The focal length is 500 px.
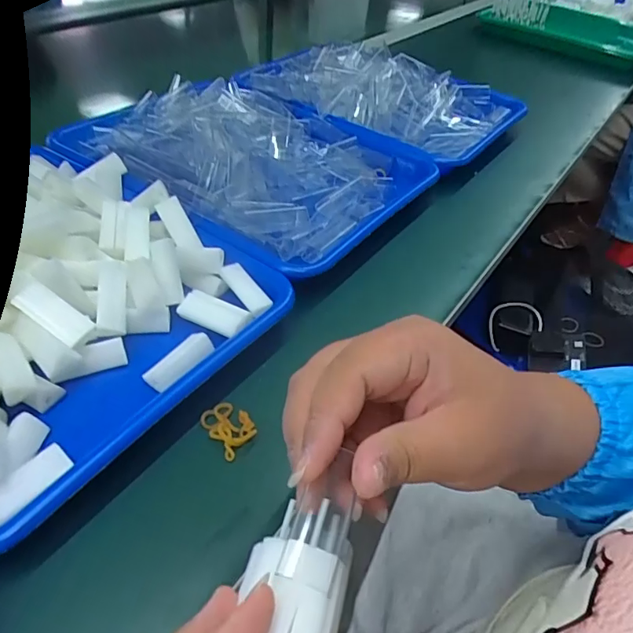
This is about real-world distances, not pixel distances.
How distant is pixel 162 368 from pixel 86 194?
0.157 meters

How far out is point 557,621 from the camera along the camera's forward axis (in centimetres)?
18.2

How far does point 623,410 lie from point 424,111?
18.48 inches

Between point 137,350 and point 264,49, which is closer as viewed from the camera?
point 137,350

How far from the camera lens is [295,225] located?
15.95 inches

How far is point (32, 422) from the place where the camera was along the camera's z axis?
0.880ft

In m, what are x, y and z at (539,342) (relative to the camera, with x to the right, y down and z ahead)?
(0.310, 0.037, 0.691)

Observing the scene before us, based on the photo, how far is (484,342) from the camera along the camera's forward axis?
708mm

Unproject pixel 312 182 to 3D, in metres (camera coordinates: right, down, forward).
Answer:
(-0.004, -0.125, 0.462)

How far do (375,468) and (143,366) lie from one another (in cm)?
18.8

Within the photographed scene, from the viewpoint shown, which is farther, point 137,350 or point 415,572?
point 415,572

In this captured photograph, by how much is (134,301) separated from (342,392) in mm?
189

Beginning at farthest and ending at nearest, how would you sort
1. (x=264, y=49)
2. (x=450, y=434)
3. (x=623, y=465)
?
(x=264, y=49) > (x=623, y=465) > (x=450, y=434)

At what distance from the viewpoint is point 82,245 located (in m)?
0.333

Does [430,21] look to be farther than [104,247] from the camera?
Yes

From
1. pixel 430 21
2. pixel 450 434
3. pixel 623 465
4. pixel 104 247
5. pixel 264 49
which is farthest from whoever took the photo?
pixel 264 49

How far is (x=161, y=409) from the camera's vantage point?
271 millimetres

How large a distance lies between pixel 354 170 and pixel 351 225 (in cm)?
9.3

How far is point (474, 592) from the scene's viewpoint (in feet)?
1.142

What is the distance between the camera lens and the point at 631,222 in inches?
52.25

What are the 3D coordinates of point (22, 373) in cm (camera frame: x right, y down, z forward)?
(-16.2, 3.1, 27.3)

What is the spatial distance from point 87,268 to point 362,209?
0.762ft

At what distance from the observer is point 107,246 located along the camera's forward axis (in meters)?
0.358
